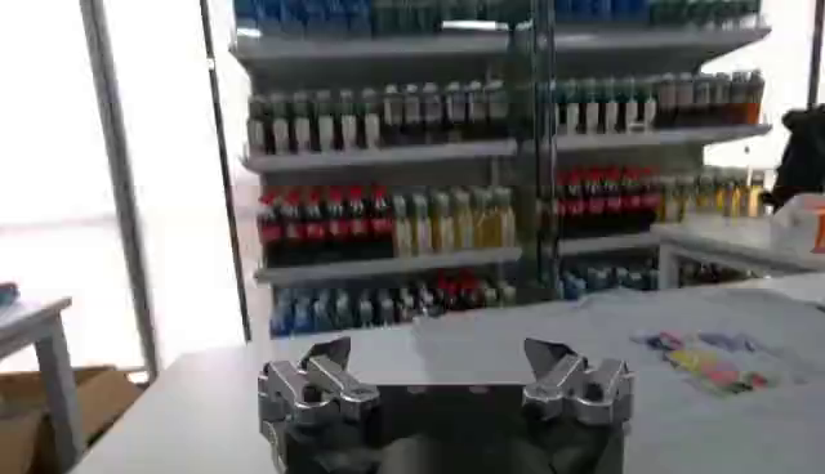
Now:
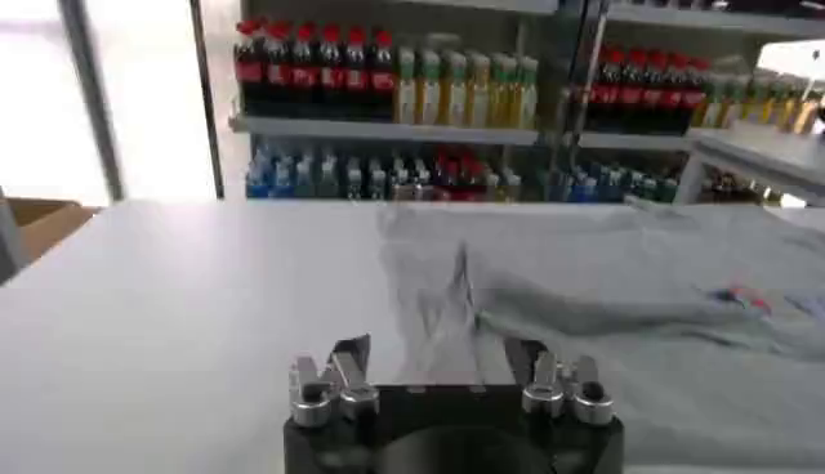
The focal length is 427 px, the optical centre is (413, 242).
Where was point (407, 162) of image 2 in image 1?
[412, 290]
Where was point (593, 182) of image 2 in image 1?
[582, 282]
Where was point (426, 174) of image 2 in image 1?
[429, 297]
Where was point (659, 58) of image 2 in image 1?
[614, 172]
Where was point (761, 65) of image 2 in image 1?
[706, 164]
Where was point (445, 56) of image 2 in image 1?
[432, 196]
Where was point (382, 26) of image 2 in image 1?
[376, 181]
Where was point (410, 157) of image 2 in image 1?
[414, 285]
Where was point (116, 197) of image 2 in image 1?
[150, 356]
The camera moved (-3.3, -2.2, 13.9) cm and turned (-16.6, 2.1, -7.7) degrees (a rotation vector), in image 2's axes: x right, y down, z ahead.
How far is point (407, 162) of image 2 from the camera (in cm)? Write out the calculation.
In image 1: (412, 290)
Lens distortion: small
Without the rotation = (412, 290) rotated by (16.6, -2.1, 7.7) degrees = (398, 164)
Shift in x = 398 - 407 = -9 px, too small to triangulate
Depth ≈ 138.7 cm
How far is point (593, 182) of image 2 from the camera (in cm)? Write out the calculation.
In image 1: (582, 282)
Lens distortion: small
Without the rotation = (582, 282) rotated by (16.6, -2.1, 7.7) degrees = (567, 179)
Shift in x = 567 - 593 = -26 px
Pixels from centre = 567 - 413 = 154 px
Depth = (focal length · move right - pixels from centre · move ahead) / shift = (427 · (-3.3) - 154 · 13.9) / (-26) = (-1409.1 - 2140.6) / (-26) = -3549.7 / (-26) = 136.5 cm
